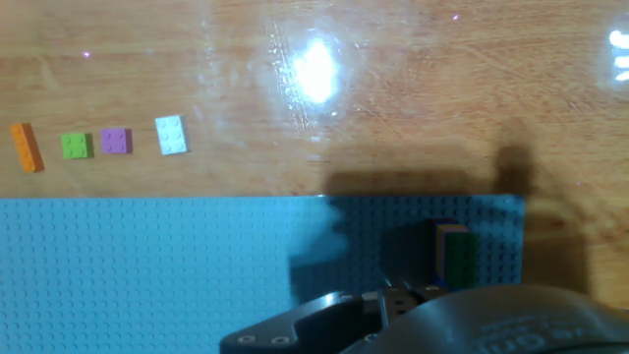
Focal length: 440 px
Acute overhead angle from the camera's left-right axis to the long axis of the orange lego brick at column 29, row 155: 75°
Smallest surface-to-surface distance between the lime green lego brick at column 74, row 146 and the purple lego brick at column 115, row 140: 0.9 cm
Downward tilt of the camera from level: 83°
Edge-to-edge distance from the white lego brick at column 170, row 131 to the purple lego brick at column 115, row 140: 2.0 cm
